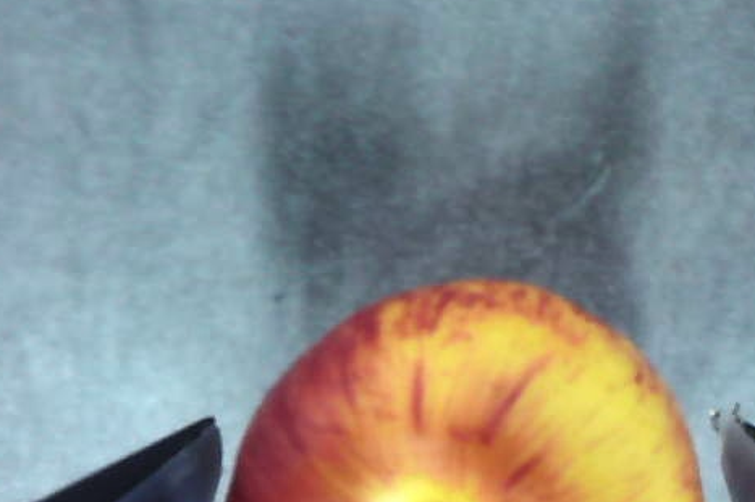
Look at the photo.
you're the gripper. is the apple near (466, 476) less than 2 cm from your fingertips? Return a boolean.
false
